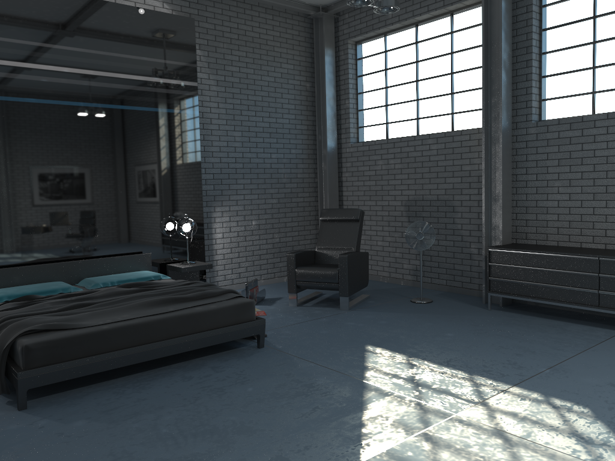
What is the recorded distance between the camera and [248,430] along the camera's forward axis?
3.04 metres

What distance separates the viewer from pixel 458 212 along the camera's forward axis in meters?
6.55

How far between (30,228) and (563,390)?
5081mm

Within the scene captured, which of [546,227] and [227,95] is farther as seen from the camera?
[227,95]

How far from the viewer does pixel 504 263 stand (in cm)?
556

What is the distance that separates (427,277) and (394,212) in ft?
3.30

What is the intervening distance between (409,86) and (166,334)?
488cm

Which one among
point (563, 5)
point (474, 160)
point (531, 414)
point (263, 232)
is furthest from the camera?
point (263, 232)

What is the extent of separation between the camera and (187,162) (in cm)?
661

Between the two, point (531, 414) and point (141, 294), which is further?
point (141, 294)

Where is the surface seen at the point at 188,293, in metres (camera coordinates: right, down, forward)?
(-1.06, 0.56, 4.74)

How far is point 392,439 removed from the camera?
2878mm

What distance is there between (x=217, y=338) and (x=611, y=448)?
2765 millimetres

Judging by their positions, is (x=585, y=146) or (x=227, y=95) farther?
(x=227, y=95)

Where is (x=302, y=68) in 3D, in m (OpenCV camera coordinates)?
(-0.07, -2.41, 7.91)

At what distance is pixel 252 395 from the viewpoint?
3.55 meters

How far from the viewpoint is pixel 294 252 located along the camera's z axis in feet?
20.4

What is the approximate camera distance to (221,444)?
287 centimetres

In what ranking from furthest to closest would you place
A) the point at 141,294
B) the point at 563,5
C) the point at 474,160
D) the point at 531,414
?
the point at 474,160 → the point at 563,5 → the point at 141,294 → the point at 531,414

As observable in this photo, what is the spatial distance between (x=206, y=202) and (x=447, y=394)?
4.40 meters

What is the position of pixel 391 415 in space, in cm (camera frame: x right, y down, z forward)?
(50, 110, 318)

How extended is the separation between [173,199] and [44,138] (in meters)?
1.58

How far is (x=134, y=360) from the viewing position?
3.84 meters
